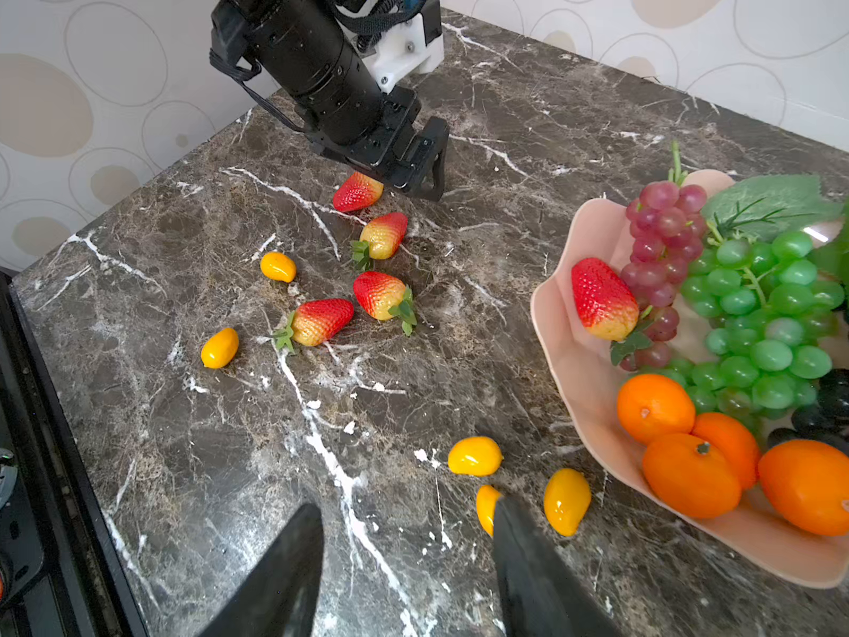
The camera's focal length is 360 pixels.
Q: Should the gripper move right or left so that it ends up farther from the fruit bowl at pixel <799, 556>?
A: left
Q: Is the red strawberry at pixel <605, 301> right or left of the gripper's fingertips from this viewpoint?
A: right
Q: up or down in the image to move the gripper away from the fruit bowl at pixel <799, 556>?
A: up
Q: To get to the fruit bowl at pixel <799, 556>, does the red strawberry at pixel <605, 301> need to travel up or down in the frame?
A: down
